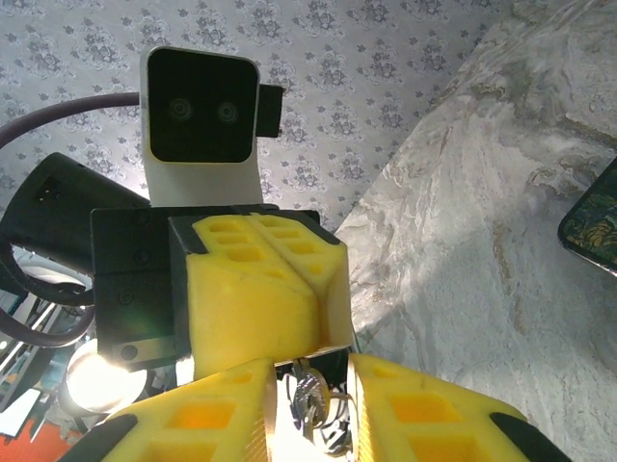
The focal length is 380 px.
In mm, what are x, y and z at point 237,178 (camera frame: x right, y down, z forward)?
(-32, -23, 166)

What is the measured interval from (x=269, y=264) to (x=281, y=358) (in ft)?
0.080

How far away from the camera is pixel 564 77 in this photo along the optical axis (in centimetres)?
38.8

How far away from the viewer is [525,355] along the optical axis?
28.3 cm

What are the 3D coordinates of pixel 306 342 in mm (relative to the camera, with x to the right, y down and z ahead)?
(-1, 26, 90)

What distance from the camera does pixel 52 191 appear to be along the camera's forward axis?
0.625 ft

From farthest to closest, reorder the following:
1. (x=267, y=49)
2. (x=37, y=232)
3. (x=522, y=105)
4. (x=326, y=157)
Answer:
(x=326, y=157), (x=267, y=49), (x=522, y=105), (x=37, y=232)

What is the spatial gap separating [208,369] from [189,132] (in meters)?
0.093

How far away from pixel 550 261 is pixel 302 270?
0.284 meters

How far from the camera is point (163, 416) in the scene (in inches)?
2.53

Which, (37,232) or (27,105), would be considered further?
(27,105)

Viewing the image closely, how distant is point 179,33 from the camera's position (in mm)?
578

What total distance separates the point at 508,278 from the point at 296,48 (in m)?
0.476

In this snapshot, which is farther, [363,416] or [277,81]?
[277,81]

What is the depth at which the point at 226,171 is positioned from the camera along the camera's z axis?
6.41 inches

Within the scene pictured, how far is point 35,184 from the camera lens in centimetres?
18.7

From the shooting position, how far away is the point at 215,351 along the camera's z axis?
3.78 inches

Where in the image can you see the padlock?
(308, 406)
